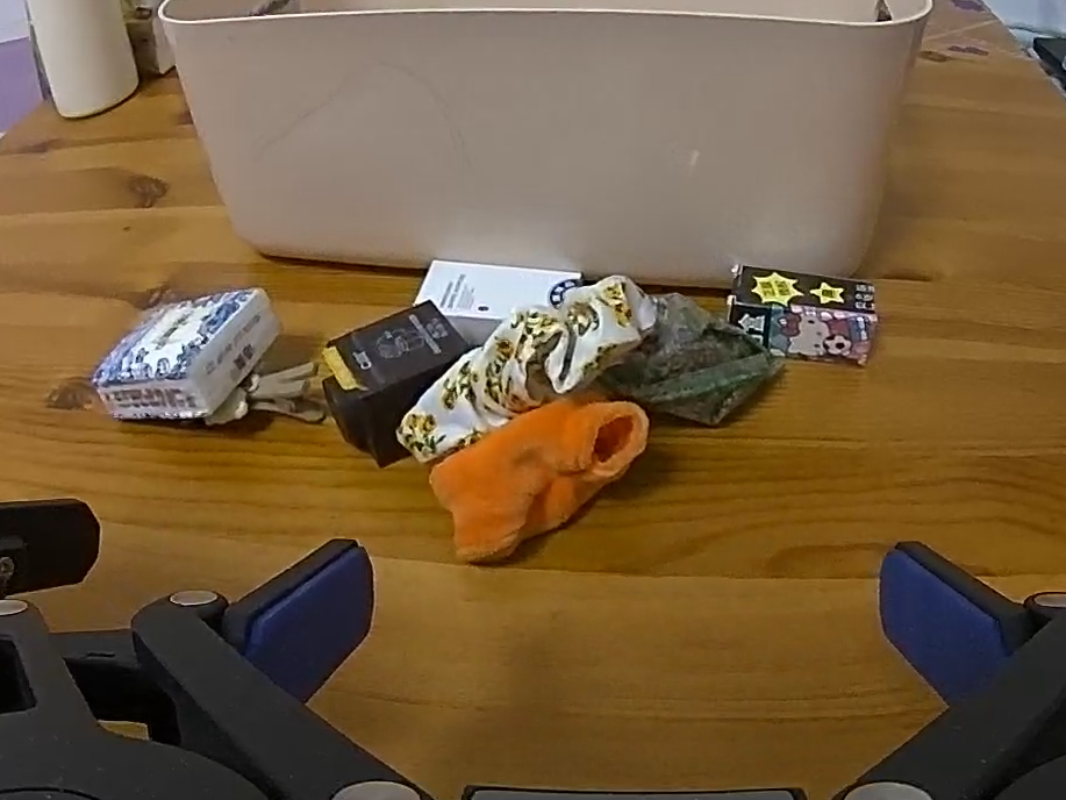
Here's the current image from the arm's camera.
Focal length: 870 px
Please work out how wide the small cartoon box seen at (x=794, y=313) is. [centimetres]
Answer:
2.9 centimetres
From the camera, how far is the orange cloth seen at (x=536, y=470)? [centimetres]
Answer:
23.8 centimetres
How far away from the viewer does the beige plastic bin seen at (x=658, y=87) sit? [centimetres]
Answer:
26.9 centimetres
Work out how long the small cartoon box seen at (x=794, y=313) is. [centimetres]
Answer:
5.2 centimetres
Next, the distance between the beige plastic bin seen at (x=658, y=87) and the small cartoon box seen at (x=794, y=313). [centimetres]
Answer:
9.0 centimetres
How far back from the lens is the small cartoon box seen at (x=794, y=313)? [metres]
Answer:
0.298 metres
